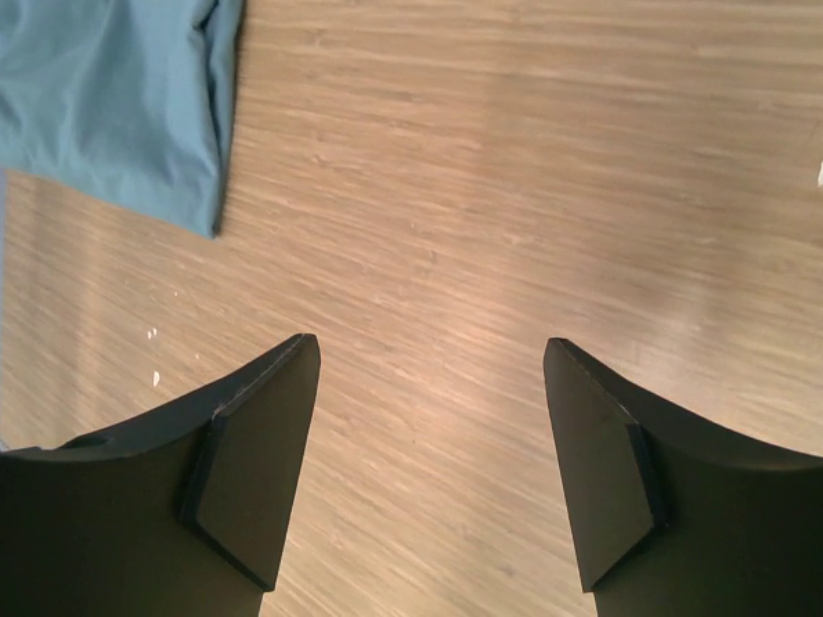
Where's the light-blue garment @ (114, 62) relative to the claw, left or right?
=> left
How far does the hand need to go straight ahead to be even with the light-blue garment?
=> roughly 346 mm
